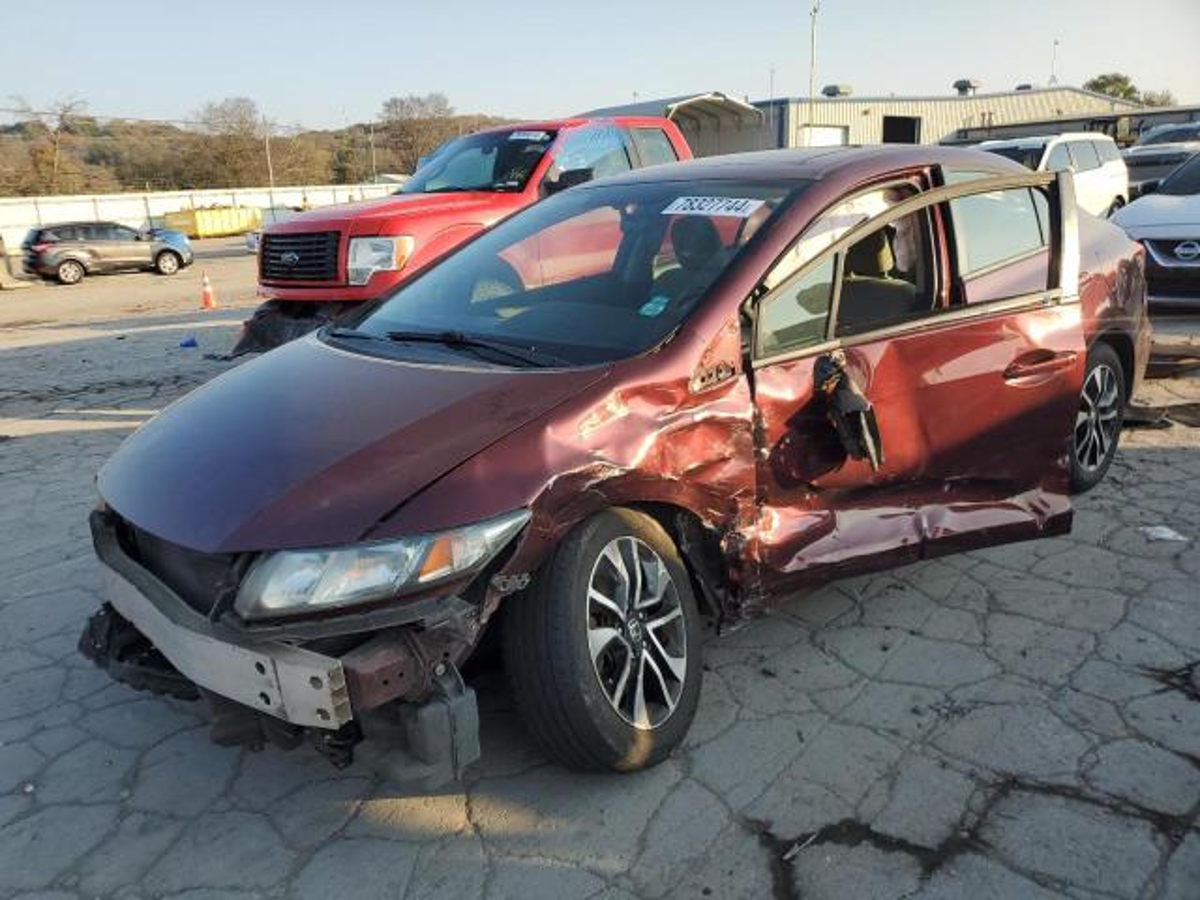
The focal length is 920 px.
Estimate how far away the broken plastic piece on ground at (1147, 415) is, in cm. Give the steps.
Endpoints: (1123, 420), (1170, 421)
True size: about 28.6 cm
Size in the image = sqrt((1170 - 1123)^2 + (421 - 420)^2) = 47 px
Distance = focal length * true size / size in the image = 920 * 28.6 / 47 = 559.8 cm
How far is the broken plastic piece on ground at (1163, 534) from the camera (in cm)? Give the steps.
Endpoints: (1141, 533), (1184, 535)
True size: about 19.2 cm
Size in the image = sqrt((1184 - 1141)^2 + (535 - 533)^2) = 43 px
Distance = focal length * true size / size in the image = 920 * 19.2 / 43 = 410.8 cm
